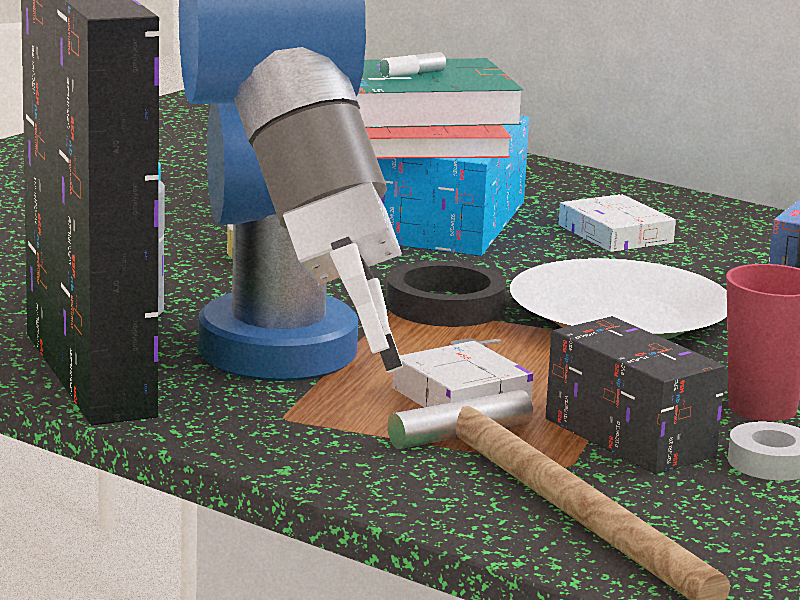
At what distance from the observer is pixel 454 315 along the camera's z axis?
5.912 feet

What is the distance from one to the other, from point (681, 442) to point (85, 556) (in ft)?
6.699

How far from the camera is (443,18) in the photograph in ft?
7.707

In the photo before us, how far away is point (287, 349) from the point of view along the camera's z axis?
5.452ft

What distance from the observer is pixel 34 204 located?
167.7 centimetres

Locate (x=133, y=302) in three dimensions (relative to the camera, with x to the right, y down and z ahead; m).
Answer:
(-0.194, 0.002, 1.558)

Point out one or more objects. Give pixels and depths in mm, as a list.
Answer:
- cup (763, 341): 1612 mm

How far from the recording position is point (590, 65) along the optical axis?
2257 millimetres

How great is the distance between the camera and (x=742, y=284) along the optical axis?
5.438ft

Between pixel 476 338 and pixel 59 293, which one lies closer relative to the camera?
pixel 59 293

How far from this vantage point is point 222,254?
1962 millimetres

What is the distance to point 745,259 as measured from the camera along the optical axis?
2011 mm

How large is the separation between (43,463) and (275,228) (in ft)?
7.217

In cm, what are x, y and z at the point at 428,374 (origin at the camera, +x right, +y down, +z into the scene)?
(2.2, 5.7, 162.6)

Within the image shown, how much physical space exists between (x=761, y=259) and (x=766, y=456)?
511 millimetres

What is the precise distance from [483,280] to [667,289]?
164 millimetres

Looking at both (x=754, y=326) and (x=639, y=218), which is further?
(x=639, y=218)

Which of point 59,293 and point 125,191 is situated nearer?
point 125,191
